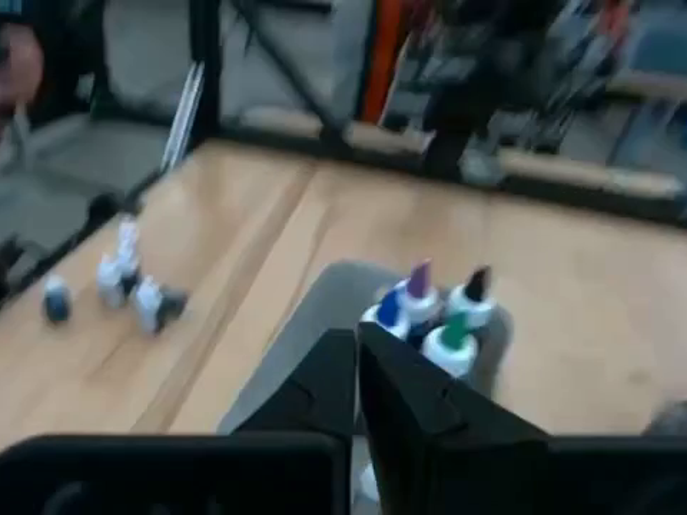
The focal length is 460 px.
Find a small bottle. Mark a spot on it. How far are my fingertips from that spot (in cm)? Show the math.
Where the fingertips would meet: pixel (355, 339), depth ≈ 10.9 cm
Small bottle: pixel (448, 348), depth ≈ 26.0 cm
Forward = object depth - fingertip depth = 26.0 - 10.9 = 15.1 cm
Right of the fingertips ≈ 6.7 cm
Down from the fingertips ≈ 3.1 cm
Distance = √(forward² + right² + down²) = √(15.1² + 6.7² + 3.1²) = 16.8 cm
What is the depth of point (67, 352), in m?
0.355
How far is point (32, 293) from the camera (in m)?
0.406
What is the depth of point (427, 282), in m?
0.288
